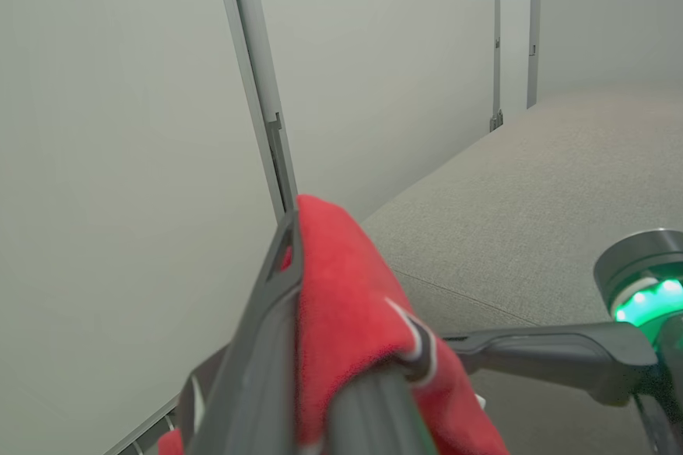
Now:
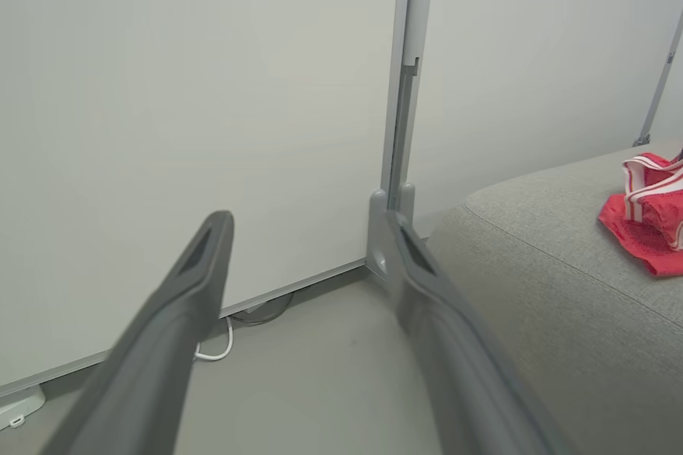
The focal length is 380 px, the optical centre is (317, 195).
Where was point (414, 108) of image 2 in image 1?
[288, 157]
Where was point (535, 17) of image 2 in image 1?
[373, 47]
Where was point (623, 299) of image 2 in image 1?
[484, 307]
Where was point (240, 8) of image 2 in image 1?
[80, 122]
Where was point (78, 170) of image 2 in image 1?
out of view
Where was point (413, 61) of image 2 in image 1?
[274, 116]
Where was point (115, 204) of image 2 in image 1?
out of view
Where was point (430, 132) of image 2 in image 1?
[311, 172]
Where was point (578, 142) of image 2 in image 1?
[445, 137]
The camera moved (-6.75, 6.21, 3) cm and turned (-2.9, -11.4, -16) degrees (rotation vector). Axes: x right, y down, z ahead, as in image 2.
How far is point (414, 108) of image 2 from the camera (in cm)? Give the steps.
In image 1: (288, 157)
Lens distortion: small
With the camera's turn undone = (288, 157) rotated by (2.9, 11.4, 16) degrees = (378, 141)
Shift in x = 378 - 414 = -36 px
Pixels from centre = 378 - 317 = 61 px
Depth = (focal length × move right - pixels from centre × move ahead) / shift = (380 × (-6.75) - 61 × 3) / (-36) = (-2565 - 183) / (-36) = -2748 / (-36) = 76.3 cm
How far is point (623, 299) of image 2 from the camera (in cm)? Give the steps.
In image 1: (484, 307)
Lens distortion: too large to triangulate
Depth by eye ≈ 35.3 cm
